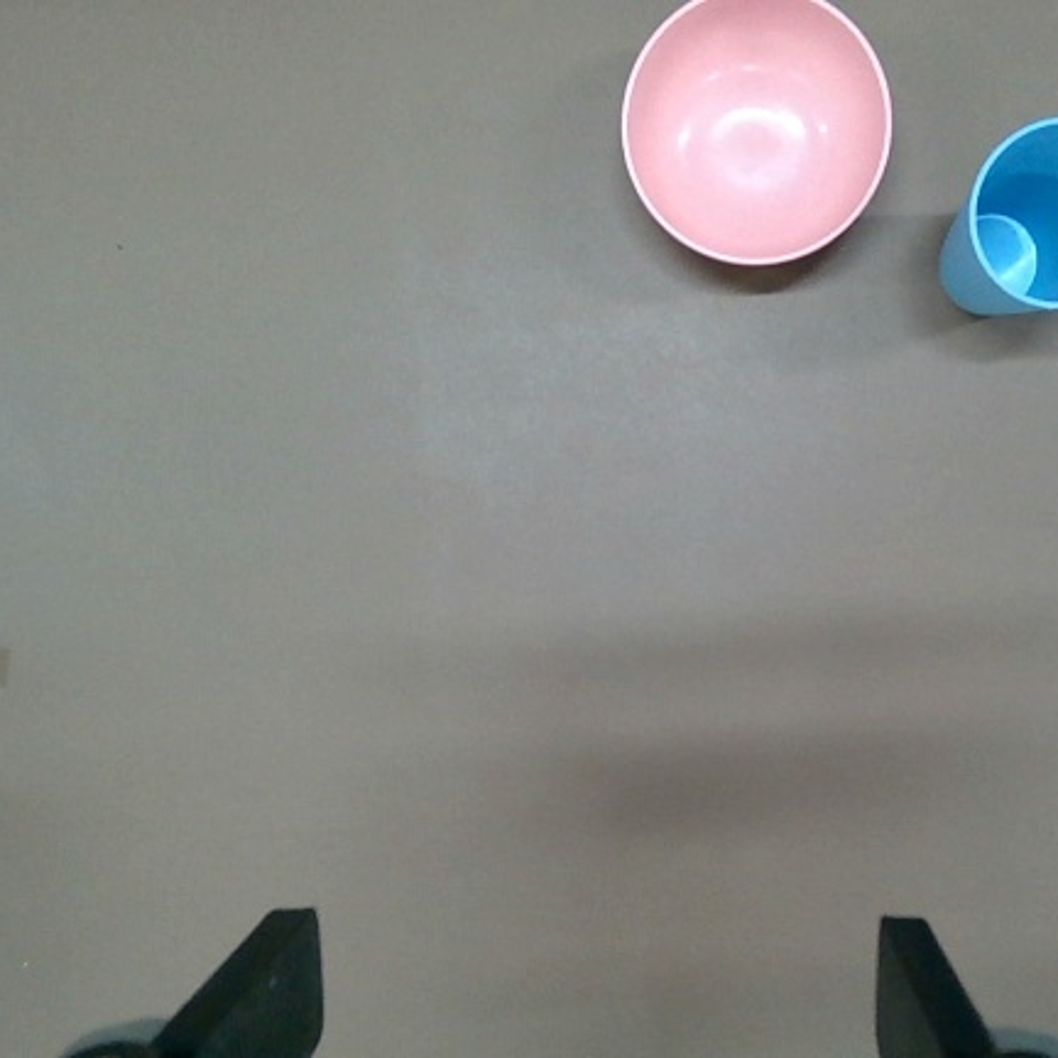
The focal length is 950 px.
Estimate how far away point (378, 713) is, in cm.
56.8
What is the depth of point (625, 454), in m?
0.547
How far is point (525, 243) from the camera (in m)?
0.534
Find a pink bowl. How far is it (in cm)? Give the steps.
Pixel: (760, 128)
Edge pixels: (623, 133), (890, 133)
Span in pixels = 890 - 623 = 267 px
True span ~ 13.5 cm
Depth = focal length * true span / span in pixels = 950 * 13.5 / 267 = 48.0 cm
